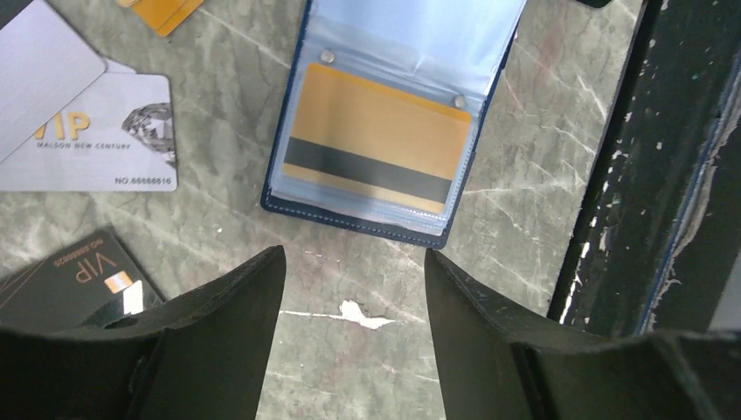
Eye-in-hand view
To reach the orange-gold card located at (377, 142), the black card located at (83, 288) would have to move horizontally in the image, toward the right.
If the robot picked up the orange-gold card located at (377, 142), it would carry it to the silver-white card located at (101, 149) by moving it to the left in the frame.
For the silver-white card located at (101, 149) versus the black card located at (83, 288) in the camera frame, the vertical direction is up.
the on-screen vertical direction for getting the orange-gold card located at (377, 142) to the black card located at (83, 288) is down
